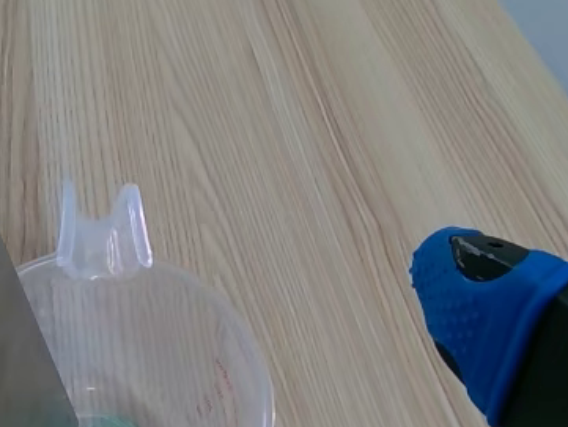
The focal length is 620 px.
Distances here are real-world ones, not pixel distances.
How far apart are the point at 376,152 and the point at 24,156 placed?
0.677 ft

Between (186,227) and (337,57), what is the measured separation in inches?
7.44

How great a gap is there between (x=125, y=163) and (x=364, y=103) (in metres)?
0.170

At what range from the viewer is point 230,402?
0.638 feet

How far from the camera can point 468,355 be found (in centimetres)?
10.4

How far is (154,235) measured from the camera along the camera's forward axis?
29.9 cm

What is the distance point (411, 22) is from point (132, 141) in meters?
0.261

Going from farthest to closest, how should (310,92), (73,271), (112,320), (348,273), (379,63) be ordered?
1. (379,63)
2. (310,92)
3. (348,273)
4. (112,320)
5. (73,271)

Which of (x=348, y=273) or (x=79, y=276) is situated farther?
(x=348, y=273)

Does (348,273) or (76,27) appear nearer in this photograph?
(348,273)

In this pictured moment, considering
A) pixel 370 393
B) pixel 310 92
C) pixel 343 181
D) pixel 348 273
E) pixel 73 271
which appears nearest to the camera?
pixel 73 271

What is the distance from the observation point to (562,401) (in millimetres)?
86

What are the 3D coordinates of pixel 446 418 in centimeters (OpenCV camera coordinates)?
(7.5, 9.6, 29.2)

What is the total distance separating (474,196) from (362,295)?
118mm

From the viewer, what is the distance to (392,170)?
0.382m

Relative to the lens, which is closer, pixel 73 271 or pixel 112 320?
pixel 73 271

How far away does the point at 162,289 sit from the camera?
19.8cm

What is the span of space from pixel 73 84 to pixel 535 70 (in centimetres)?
35.7

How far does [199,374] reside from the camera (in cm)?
21.5

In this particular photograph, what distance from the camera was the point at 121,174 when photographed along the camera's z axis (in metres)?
0.315

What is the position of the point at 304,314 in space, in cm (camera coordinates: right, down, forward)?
(0.9, 4.9, 30.1)

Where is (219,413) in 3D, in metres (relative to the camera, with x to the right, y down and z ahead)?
(-0.022, 0.066, 0.202)

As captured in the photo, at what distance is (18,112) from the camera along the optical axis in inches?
12.42
